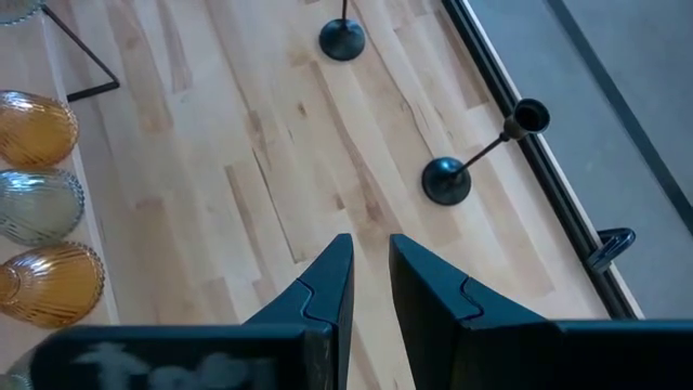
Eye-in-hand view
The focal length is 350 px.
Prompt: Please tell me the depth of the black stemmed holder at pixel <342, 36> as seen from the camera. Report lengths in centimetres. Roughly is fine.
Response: 52 centimetres

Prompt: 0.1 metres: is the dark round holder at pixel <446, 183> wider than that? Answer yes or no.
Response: No

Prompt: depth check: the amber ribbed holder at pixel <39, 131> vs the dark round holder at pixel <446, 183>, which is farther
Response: The dark round holder

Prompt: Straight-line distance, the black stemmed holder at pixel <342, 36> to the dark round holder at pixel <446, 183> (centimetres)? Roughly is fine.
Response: 26 centimetres

